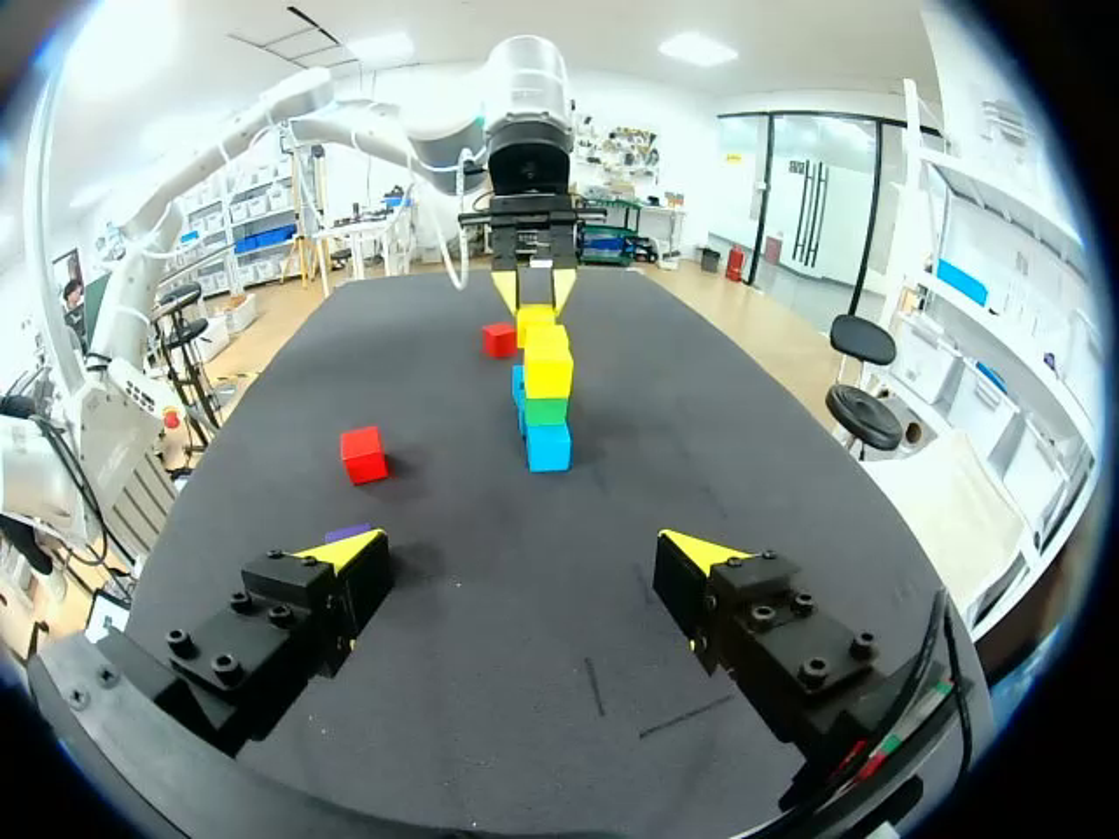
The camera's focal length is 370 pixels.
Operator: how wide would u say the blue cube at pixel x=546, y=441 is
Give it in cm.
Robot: Somewhere near 3.2 centimetres.
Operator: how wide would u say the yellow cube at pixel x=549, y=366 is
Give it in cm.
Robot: Somewhere near 3.1 centimetres.
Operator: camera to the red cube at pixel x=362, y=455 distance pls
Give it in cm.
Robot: The red cube at pixel x=362, y=455 sits about 24.6 centimetres away.
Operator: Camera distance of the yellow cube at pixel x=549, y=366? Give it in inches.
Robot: Maybe 9.6 inches.
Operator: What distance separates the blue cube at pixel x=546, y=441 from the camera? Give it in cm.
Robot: Somewhere near 27.0 centimetres.
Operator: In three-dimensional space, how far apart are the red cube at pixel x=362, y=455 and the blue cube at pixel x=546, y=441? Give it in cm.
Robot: The distance is about 13.5 centimetres.
